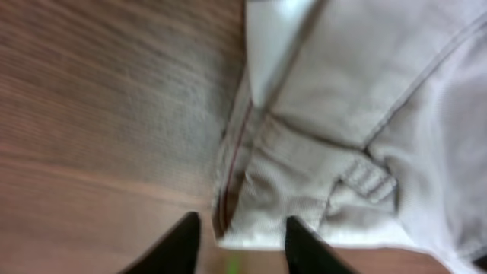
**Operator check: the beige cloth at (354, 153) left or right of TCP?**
right

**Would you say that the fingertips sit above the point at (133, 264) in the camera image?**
yes

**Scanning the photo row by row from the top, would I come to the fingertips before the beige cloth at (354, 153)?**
no

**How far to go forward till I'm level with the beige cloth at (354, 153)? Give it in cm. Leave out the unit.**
3.7

